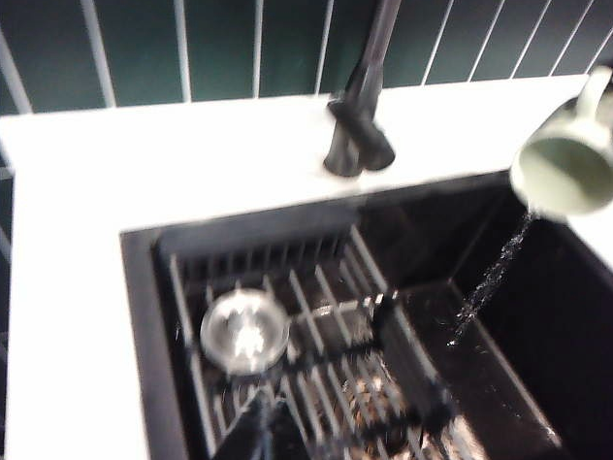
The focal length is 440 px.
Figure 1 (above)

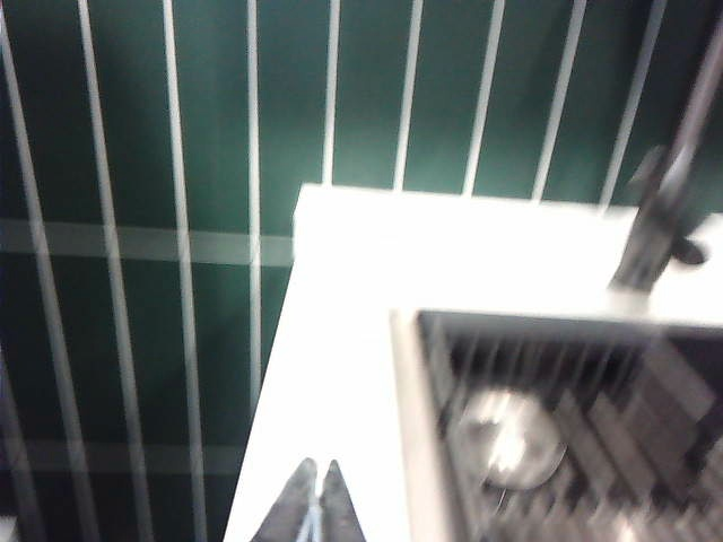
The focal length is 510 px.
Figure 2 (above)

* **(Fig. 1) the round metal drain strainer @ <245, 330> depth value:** 0.437 meters
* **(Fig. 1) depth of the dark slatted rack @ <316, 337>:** 0.456 meters
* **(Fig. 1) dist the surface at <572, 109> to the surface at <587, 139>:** 0.037 meters
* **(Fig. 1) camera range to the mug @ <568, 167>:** 0.396 meters
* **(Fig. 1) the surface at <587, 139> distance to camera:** 0.356 meters
